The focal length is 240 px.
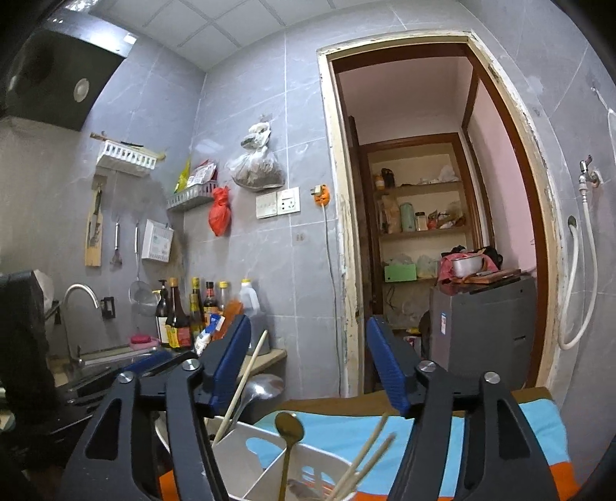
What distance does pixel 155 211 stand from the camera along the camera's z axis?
34.40 inches

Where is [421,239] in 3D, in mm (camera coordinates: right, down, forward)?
(971, -155, 1802)

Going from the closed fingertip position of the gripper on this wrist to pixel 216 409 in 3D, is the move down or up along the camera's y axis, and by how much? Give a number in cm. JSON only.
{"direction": "down", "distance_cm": 2.1}

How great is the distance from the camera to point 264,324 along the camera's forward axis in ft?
2.440

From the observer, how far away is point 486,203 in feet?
4.373

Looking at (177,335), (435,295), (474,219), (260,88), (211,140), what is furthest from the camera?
(474,219)

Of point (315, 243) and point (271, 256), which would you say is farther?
point (271, 256)

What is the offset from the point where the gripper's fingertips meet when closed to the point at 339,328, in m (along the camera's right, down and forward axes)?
(0.105, 0.178, 0.567)

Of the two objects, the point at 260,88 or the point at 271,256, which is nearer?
the point at 271,256

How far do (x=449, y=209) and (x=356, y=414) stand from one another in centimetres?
189.2

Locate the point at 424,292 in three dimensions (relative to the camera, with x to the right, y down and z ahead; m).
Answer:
(0.957, 0.279, 1.708)

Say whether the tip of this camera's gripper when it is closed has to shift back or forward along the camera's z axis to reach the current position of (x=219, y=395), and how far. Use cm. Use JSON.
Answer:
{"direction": "back", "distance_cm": 5.1}

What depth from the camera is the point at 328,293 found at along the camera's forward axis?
28.16 inches

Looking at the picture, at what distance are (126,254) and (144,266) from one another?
9.6 cm

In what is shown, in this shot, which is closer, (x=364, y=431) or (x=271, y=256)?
(x=364, y=431)

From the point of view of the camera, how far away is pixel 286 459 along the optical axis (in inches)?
5.32

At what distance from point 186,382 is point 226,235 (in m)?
0.871

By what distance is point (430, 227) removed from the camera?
1728mm

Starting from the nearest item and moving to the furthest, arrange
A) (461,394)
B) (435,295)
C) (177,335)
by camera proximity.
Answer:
(461,394) → (177,335) → (435,295)

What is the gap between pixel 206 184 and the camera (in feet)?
2.823

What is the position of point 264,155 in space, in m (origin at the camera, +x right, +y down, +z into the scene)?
(-0.138, -0.348, 0.747)

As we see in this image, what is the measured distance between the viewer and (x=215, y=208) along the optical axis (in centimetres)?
83.2

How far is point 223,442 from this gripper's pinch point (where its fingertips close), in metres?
0.154

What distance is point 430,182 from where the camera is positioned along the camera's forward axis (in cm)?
168.6

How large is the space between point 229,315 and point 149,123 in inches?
37.61

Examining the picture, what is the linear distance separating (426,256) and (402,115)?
1277 mm

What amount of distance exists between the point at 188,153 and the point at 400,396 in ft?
4.295
